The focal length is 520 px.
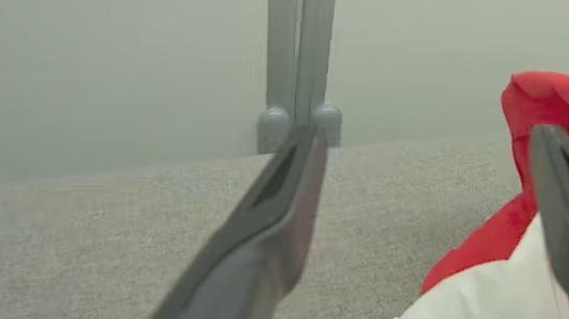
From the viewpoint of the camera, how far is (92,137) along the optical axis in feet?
2.144

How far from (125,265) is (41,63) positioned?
38.1 cm

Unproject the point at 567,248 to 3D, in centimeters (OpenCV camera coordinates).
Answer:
(4.4, 1.5, 7.6)

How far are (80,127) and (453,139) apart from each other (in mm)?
431

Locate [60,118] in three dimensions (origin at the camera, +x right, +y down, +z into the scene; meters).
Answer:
(-0.239, -0.047, 0.633)

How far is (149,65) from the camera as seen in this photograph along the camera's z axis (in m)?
0.614

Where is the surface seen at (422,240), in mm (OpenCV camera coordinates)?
(80, 48, 298)

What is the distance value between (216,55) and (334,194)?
0.333 m

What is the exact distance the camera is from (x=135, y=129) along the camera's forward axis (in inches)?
25.88

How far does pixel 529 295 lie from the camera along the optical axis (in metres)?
0.178

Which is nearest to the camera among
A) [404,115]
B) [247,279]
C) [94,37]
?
[247,279]

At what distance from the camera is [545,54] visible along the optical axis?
2.303 ft

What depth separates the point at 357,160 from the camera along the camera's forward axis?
1.219 ft

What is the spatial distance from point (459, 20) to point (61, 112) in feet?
1.581

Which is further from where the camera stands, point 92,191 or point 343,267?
point 92,191

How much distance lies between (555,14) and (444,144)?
42.2 centimetres

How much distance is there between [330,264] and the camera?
28.4 centimetres

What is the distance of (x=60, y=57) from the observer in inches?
23.32

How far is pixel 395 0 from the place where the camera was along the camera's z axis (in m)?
0.615

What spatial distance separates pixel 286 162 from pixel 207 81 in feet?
1.821

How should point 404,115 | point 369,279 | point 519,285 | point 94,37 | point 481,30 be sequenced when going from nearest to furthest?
point 519,285 → point 369,279 → point 94,37 → point 481,30 → point 404,115

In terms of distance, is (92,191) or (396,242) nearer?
(396,242)

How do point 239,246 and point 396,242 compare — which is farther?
point 396,242
